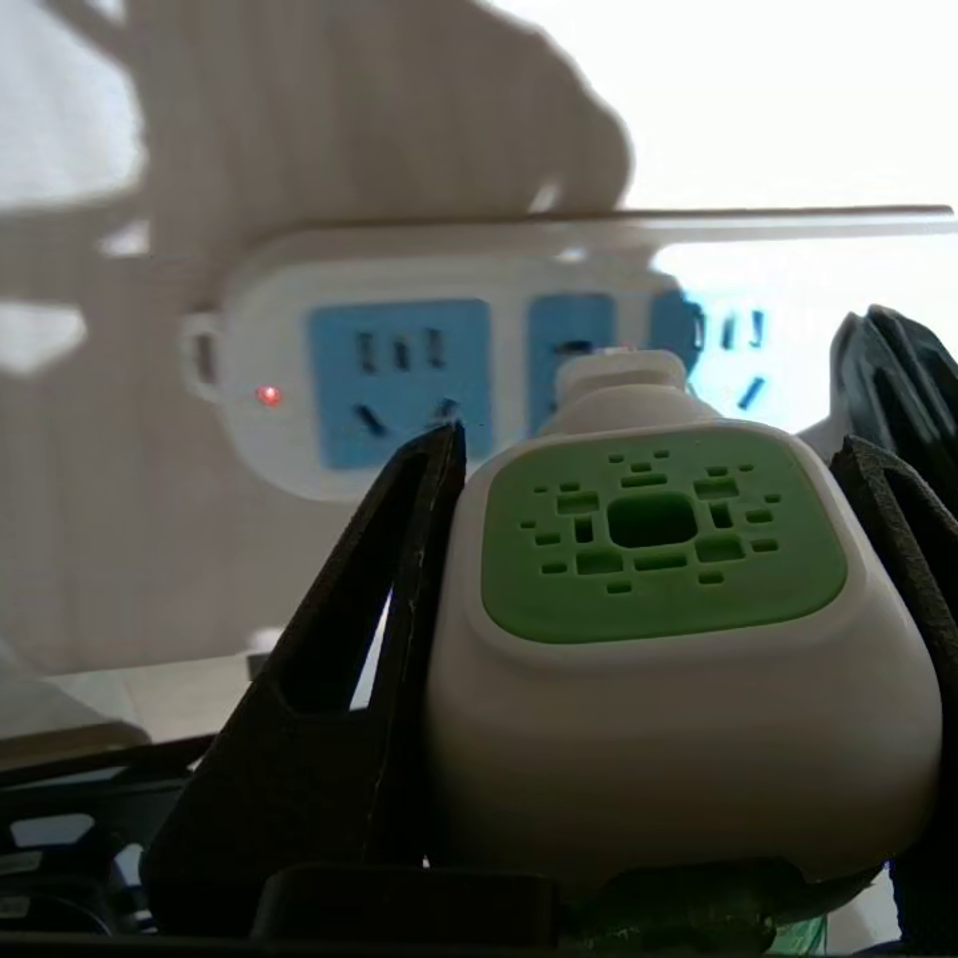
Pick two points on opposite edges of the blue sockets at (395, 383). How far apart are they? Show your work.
True size ≈ 4.0 cm
Endpoints: (315, 390), (488, 377)
Size in pixels = √((488 - 315)² + (390 - 377)²) = 173 px
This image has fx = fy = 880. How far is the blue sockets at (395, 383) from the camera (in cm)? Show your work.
Distance from the camera = focal length × true size / size in pixels = 880 × 4.0 / 173 = 20.3 cm
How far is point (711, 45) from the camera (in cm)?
18.6
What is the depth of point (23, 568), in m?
0.205
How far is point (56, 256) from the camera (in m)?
0.177
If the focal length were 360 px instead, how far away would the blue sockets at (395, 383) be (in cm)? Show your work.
Distance from the camera = focal length × true size / size in pixels = 360 × 4.0 / 173 = 8.3 cm
